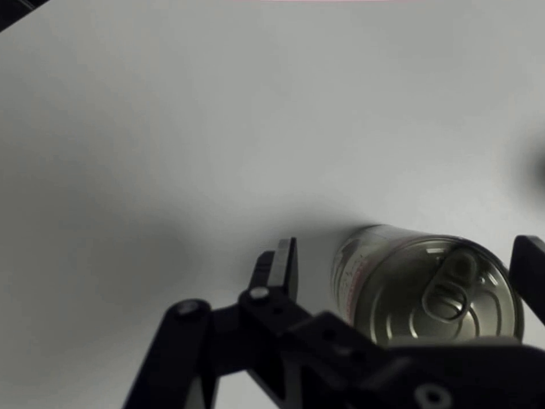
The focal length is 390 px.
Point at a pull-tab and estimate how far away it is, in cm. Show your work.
Position in the image: (447, 294)
Endpoints: (437, 319), (471, 251)
Size in the image = √((471 − 437)² + (319 − 251)²) = 76 px
True size ≈ 3.2 cm
Distance = focal length × true size ÷ size in the image = 390 × 3.2 ÷ 76 = 16.4 cm
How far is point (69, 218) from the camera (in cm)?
25.4
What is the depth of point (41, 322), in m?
0.25
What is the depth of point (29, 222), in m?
0.25
